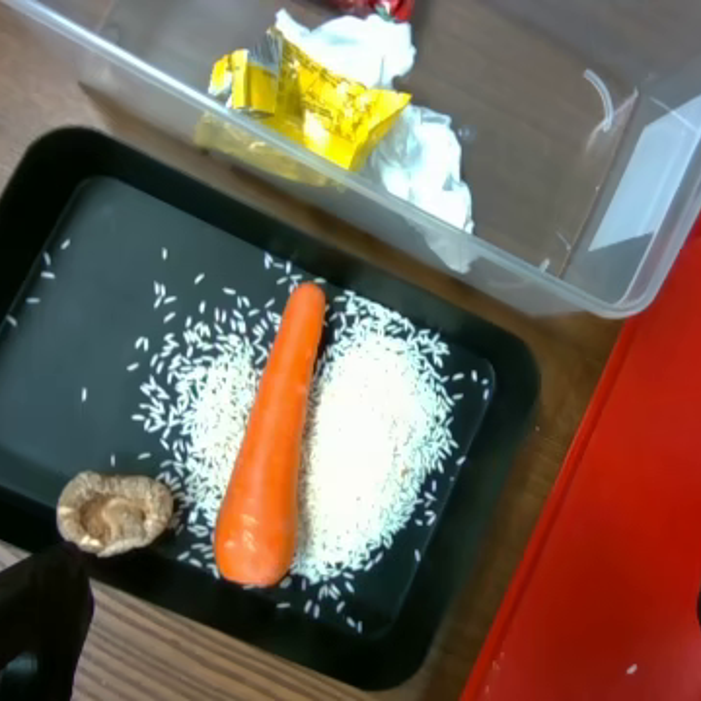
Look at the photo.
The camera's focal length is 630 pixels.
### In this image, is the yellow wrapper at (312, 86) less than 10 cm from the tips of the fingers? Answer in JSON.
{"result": false}

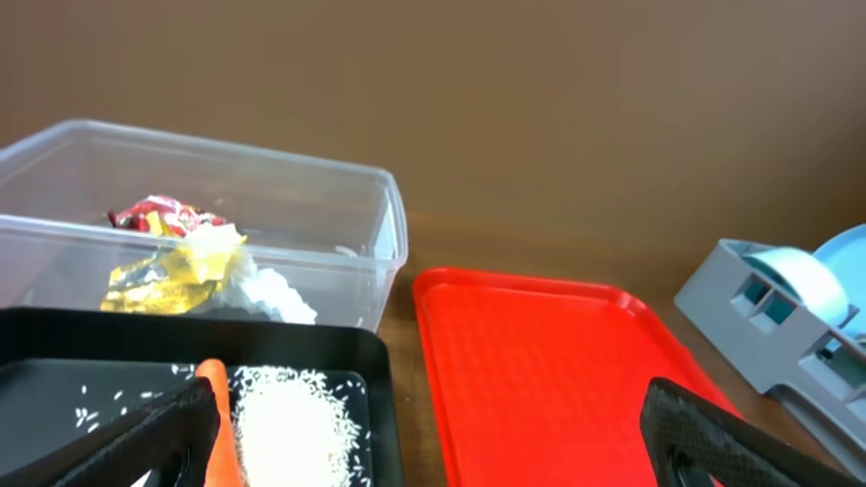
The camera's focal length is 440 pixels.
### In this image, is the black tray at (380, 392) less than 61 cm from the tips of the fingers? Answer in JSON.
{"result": true}

